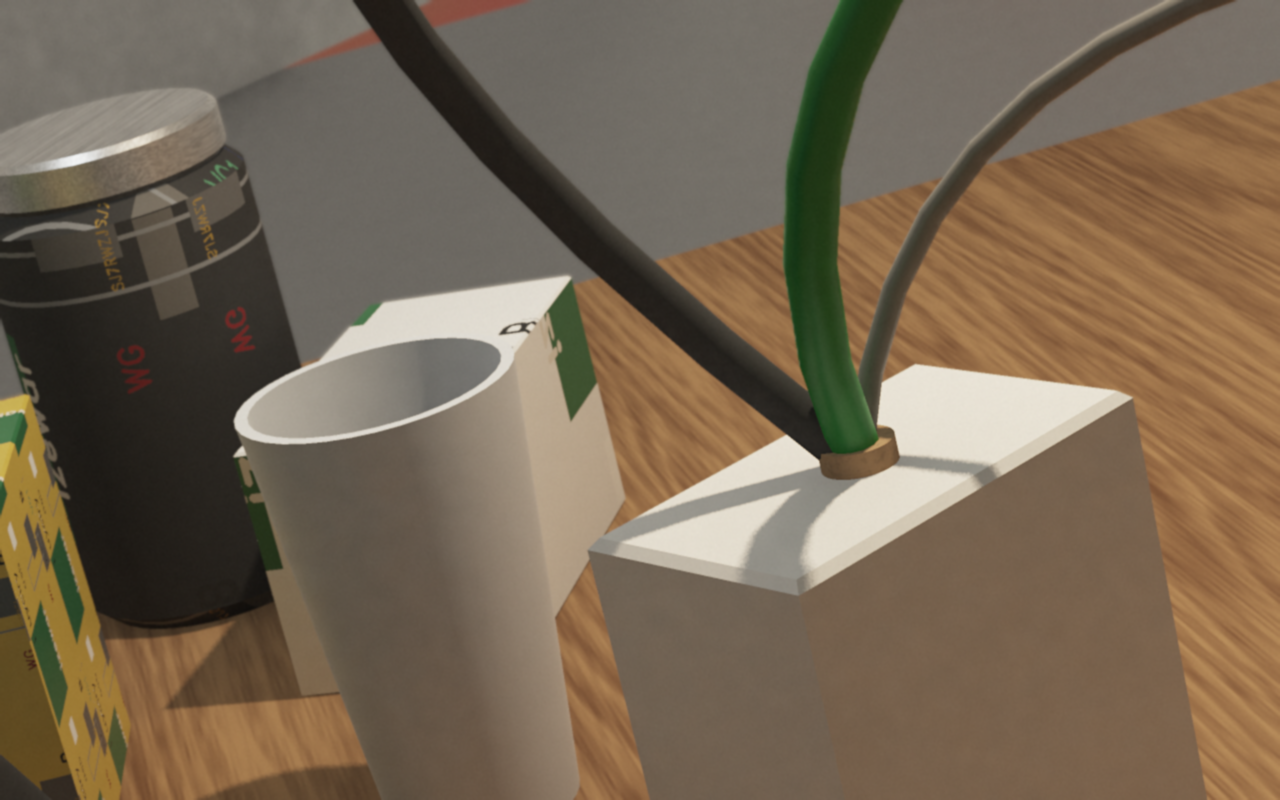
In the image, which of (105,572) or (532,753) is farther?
(105,572)

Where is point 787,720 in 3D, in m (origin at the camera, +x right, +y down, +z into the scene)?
(0.027, 0.059, 0.577)

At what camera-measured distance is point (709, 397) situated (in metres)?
0.997

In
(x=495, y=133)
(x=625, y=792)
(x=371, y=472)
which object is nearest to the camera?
(x=495, y=133)

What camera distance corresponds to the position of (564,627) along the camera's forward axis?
84.6 centimetres

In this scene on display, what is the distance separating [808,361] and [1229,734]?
17.2 centimetres

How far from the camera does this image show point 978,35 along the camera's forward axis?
4.446m

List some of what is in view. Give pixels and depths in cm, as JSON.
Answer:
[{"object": "cup", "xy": [422, 562], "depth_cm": 70.3}]

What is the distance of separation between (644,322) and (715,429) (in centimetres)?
12.6

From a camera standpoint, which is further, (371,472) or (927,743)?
(371,472)

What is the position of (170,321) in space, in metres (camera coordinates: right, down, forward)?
(-0.131, -0.022, 0.876)

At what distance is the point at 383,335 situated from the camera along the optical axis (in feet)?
2.915

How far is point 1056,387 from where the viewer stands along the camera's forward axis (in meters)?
0.624

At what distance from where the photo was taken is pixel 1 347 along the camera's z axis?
159.66 inches

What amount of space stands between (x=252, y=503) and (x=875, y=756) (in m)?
0.288

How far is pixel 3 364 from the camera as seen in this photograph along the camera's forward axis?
13.045 feet

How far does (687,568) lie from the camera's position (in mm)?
582

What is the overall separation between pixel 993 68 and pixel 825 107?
375.0 centimetres
